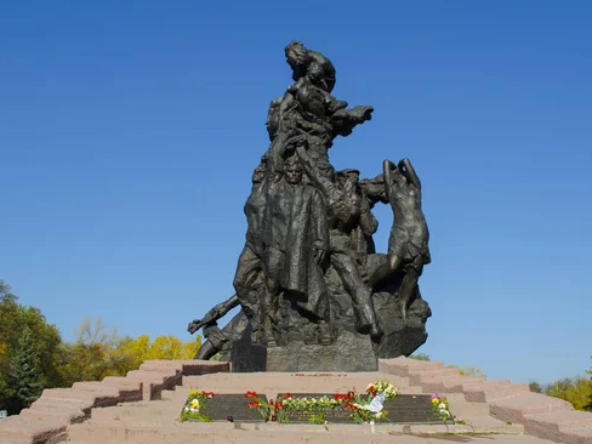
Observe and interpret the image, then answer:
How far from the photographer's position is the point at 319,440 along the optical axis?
25.8 ft

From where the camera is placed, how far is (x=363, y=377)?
38.4ft

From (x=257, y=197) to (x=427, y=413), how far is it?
6.81m

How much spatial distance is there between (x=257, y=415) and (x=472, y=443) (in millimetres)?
2469

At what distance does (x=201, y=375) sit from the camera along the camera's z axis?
13.0 m

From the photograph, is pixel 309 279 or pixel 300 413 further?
pixel 309 279

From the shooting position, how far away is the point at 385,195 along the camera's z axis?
618 inches

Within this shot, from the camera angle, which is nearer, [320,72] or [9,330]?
[320,72]

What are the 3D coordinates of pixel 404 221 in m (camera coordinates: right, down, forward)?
(1.95, -0.01, 15.38)

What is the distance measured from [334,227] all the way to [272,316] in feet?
6.38

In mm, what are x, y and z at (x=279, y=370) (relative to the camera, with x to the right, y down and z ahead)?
(-254, 2312, 13318)

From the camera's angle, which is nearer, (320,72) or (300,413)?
(300,413)

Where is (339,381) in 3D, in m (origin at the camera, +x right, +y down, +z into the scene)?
(0.58, 2.15, 11.51)

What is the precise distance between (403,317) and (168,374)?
15.0ft

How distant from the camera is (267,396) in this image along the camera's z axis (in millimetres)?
10764

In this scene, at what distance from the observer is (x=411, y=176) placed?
15.6 metres

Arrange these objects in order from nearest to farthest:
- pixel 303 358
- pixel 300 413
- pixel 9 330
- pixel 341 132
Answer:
pixel 300 413
pixel 303 358
pixel 341 132
pixel 9 330

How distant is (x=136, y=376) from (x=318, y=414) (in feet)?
12.9

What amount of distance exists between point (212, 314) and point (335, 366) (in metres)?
4.86

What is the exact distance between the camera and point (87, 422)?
9429 millimetres

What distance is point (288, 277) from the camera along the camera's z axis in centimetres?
1366

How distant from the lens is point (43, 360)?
40.0 m

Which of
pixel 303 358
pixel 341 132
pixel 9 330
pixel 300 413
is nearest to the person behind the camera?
pixel 300 413
